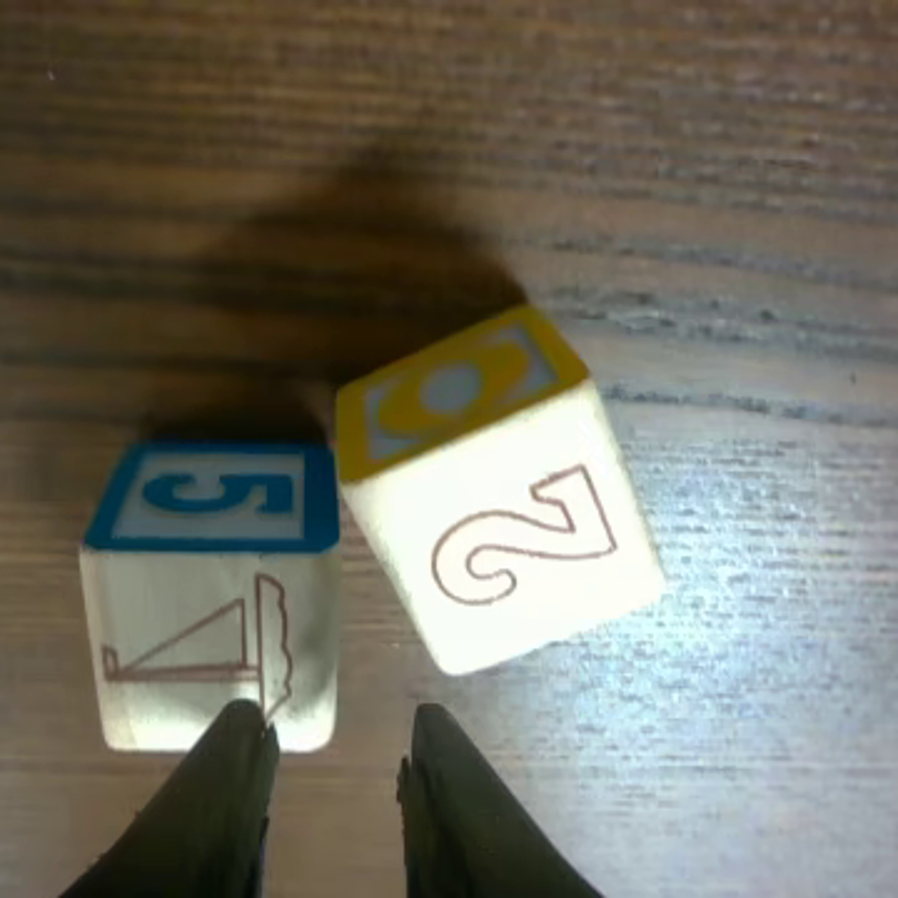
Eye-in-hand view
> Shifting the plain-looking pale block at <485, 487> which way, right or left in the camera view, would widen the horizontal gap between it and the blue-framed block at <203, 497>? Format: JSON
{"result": "right"}
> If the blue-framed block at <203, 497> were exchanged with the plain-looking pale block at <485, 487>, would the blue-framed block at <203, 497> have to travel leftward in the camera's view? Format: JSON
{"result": "no"}
